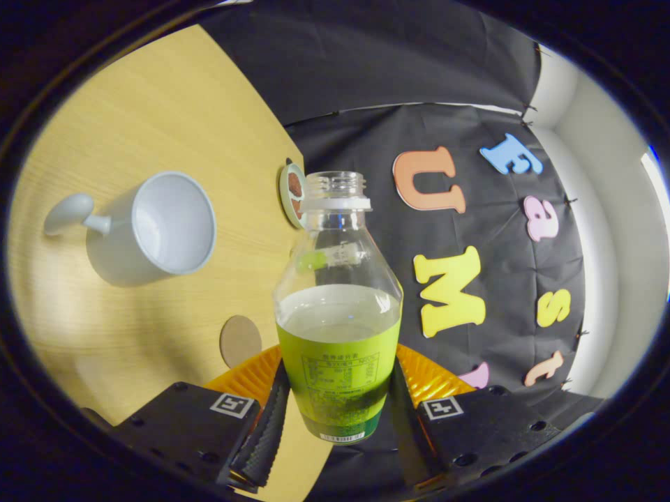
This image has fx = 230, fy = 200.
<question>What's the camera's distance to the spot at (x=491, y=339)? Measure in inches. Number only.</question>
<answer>27.3</answer>
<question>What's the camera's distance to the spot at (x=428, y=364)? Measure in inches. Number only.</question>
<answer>3.9</answer>
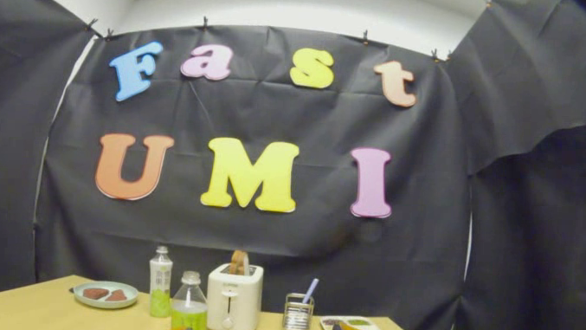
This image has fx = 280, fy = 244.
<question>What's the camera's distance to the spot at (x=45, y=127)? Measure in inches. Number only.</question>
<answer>34.2</answer>
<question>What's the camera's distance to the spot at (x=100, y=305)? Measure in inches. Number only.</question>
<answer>20.5</answer>
